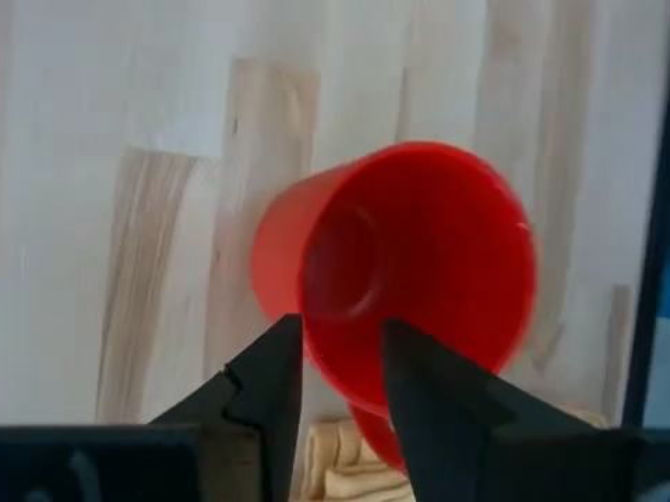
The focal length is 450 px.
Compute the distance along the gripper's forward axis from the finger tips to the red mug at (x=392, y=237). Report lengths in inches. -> 4.2in.
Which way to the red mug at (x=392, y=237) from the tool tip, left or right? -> Right.
